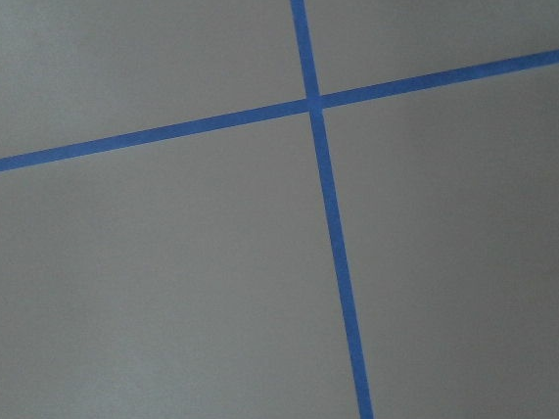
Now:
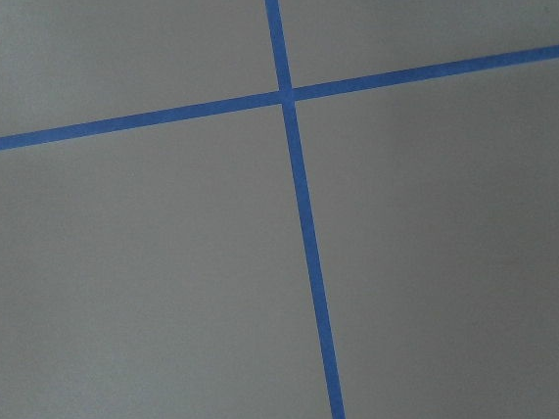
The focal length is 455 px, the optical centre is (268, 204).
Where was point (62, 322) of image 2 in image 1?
[94, 333]
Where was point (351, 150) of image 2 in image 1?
[381, 158]
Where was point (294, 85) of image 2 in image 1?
[321, 92]
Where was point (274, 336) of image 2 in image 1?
[304, 347]
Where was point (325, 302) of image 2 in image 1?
[356, 313]
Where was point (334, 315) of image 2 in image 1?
[365, 327]
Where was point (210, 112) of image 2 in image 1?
[237, 122]
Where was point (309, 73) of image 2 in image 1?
[337, 80]
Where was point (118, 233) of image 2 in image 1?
[148, 245]
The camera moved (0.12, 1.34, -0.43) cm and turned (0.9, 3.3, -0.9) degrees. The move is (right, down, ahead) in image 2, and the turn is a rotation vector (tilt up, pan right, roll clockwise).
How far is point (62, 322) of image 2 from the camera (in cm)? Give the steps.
Same point in image 1: (94, 333)
Lens distortion: small
Corrected for the turn = (94, 333) rotated by (-0.9, -3.3, 0.9) degrees = (60, 341)
Parallax in y = 341 - 322 = 19 px
Pixels from centre = 341 - 204 = 137 px
Depth = (focal length * move down - pixels from centre * move ahead) / parallax = (455 * 1.34 - 137 * (-0.43)) / 19 = (609.7 - (-58.91)) / 19 = 668.61 / 19 = 35.2 cm
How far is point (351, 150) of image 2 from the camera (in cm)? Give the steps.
Same point in image 1: (381, 158)
Lens distortion: small
Corrected for the turn = (381, 158) rotated by (-0.9, -3.3, 0.9) degrees = (354, 167)
Parallax in y = 167 - 150 = 17 px
Pixels from centre = 167 - 204 = -37 px
Depth = (focal length * move down - pixels from centre * move ahead) / parallax = (455 * 1.34 - (-37) * (-0.43)) / 17 = (609.7 - 15.91) / 17 = 593.79 / 17 = 34.9 cm
